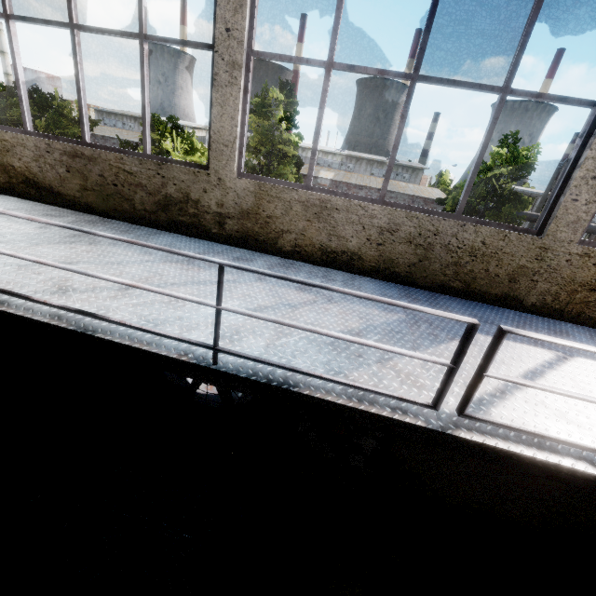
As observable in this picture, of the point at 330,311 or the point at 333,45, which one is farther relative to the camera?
the point at 333,45

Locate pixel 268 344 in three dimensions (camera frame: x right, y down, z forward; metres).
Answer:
(-0.21, 0.33, 2.15)

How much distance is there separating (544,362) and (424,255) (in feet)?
5.47

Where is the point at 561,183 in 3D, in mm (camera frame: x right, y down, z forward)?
(2862, -1241, 3242)

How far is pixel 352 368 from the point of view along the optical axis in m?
2.06

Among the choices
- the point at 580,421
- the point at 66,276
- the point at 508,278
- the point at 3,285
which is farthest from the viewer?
the point at 508,278

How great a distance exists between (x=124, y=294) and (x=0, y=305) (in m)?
0.73

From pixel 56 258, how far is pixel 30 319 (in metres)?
1.17

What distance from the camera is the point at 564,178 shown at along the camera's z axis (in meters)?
3.22

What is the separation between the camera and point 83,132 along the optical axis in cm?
405

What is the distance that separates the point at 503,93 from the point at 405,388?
3225 millimetres

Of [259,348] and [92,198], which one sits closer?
[259,348]

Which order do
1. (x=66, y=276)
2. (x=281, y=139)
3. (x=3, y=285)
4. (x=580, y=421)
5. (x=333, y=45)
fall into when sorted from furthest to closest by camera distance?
(x=281, y=139), (x=333, y=45), (x=66, y=276), (x=3, y=285), (x=580, y=421)

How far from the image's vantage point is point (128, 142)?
19906 mm

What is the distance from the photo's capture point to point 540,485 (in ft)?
15.4

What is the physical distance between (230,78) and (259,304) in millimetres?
2699

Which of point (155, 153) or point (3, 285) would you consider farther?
point (155, 153)

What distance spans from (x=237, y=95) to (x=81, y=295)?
278cm

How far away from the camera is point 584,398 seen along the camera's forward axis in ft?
4.81

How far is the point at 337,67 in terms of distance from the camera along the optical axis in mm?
3240

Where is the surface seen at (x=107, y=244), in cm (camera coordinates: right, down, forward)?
(-219, -61, 342)

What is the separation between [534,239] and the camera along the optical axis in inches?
135

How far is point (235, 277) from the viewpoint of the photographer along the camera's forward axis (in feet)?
10.5
